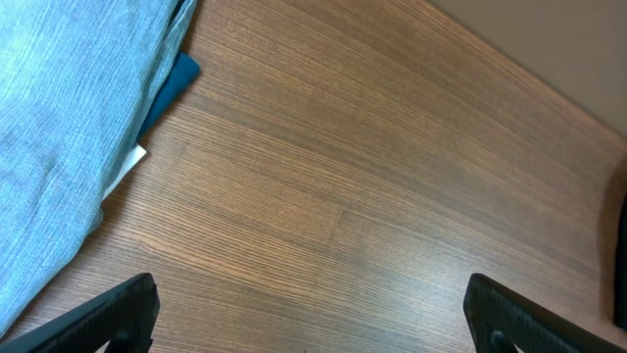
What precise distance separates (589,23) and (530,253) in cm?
27.6

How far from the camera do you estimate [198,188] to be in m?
0.288

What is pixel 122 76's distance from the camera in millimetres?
245

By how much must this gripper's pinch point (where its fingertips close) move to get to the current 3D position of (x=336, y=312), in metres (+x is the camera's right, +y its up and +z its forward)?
(0.023, -0.102, 0.225)

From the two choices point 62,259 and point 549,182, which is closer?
point 62,259

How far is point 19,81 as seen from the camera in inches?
8.98

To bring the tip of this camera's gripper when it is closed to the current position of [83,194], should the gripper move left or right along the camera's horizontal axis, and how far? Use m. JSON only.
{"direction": "left", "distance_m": 0.166}

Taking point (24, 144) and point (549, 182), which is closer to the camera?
point (24, 144)

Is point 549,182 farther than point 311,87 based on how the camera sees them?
Yes

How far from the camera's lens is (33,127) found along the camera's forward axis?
22.5 cm

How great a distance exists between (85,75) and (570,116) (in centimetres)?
59.6

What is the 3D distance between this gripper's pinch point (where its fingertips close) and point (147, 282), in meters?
0.047

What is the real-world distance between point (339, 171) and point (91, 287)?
0.241 meters

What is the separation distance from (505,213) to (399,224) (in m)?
0.160

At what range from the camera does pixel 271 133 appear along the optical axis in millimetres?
315

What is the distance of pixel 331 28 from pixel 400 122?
0.421 ft

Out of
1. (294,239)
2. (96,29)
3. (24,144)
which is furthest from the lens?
(294,239)

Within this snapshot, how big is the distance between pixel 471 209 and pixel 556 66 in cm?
22.3

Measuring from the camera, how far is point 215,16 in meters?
0.307

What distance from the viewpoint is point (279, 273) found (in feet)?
1.001

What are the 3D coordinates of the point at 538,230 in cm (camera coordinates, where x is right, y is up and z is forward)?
(30.0, -7.1, 42.2)

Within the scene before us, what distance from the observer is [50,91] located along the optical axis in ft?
0.762

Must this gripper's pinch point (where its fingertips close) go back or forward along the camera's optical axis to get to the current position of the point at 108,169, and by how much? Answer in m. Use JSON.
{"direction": "forward", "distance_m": 0.141}

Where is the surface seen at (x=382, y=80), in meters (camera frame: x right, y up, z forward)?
(0.077, 0.110, 0.362)

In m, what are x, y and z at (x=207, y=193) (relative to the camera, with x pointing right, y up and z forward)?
(-0.098, -0.015, 0.290)

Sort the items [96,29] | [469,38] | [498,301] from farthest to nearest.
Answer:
[469,38] > [96,29] > [498,301]

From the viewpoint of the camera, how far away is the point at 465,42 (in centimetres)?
40.9
